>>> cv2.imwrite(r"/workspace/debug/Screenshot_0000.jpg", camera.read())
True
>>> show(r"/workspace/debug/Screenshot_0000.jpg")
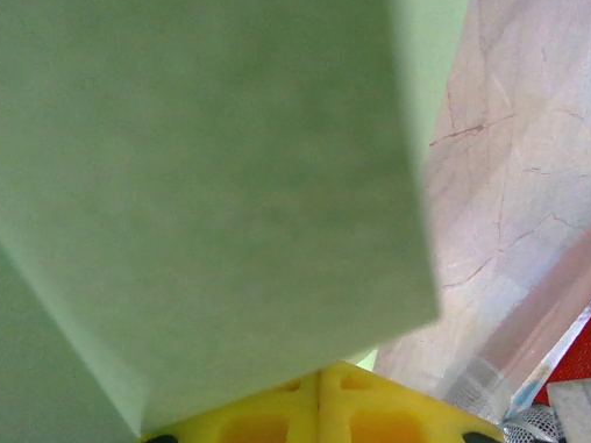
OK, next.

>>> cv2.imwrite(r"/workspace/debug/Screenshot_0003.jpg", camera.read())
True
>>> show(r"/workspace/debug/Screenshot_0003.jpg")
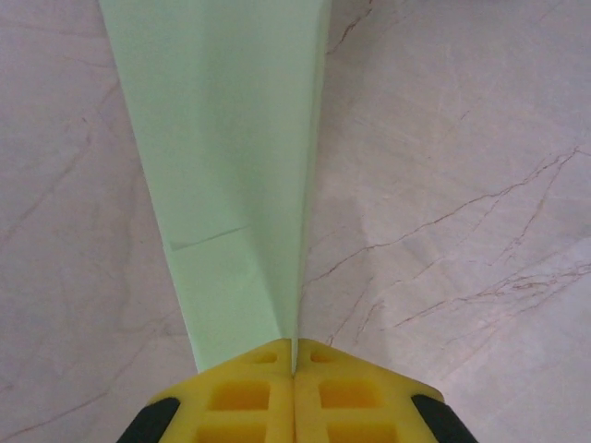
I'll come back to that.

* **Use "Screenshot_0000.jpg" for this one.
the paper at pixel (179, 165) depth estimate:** 4.9 centimeters
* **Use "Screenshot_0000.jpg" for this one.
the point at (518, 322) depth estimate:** 20.0 centimeters
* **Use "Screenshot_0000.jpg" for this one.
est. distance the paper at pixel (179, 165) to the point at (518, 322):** 19.5 centimeters
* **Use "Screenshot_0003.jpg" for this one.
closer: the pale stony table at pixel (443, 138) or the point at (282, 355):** the point at (282, 355)
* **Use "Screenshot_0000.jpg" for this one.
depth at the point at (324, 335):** 8.4 centimeters
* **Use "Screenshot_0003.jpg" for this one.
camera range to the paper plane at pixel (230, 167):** 11.0 centimeters
